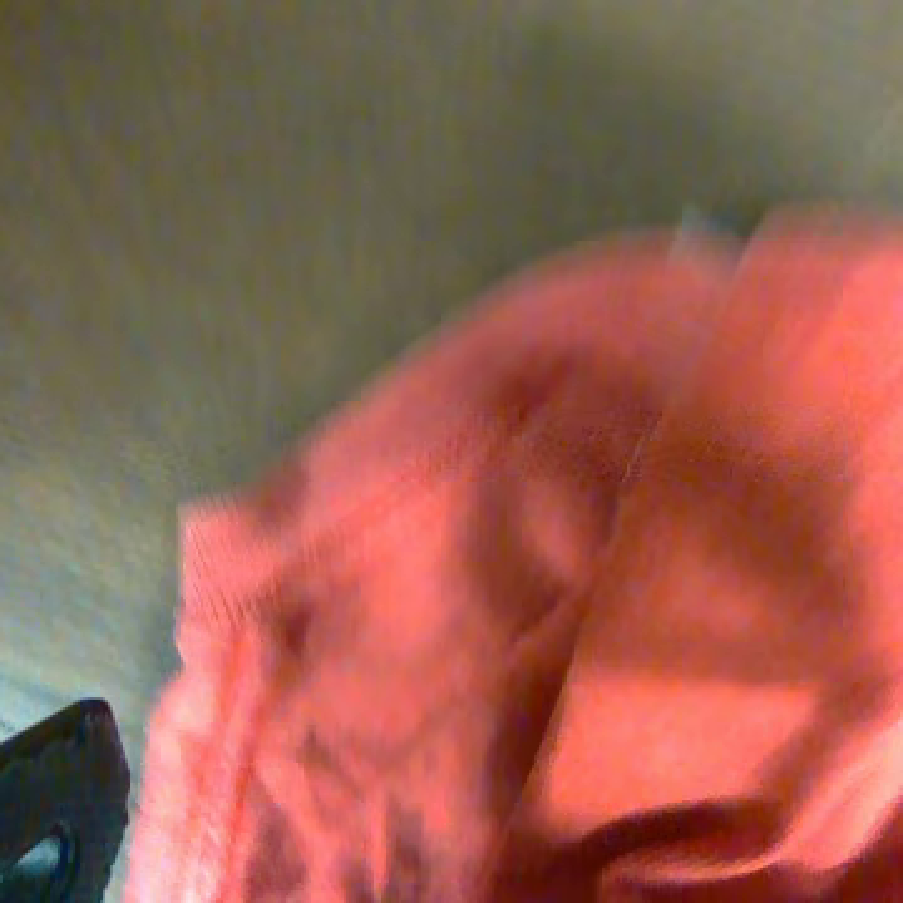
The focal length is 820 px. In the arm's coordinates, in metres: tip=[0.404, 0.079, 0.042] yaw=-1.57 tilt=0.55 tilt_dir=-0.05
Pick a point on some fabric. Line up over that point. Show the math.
Fabric: at (768, 487)
Where the gripper would land: (510, 664)
Error right in the image ~ 0.049 m
Error up in the image ~ 0.033 m
Image right, in the arm's axes = (cos(yaw), sin(yaw)) = (cos(-1.57), sin(-1.57)) = (0.001, -1.000)
Image up, in the arm's axes = (-sin(yaw), cos(yaw)) = (1.000, 0.001)
Move = error right * image right + error up * image up = 0.049 * (0.001, -1.000) + 0.033 * (1.000, 0.001) = (0.033, -0.049) m
Target = tip + move = (0.404, 0.079) + (0.033, -0.049) = (0.437, 0.030) m
Length of the move = sqrt(0.033**2 + (-0.049)**2) = 0.059 m
Lined up already (within 0.02 m)? 0.059 >= 0.02, so no
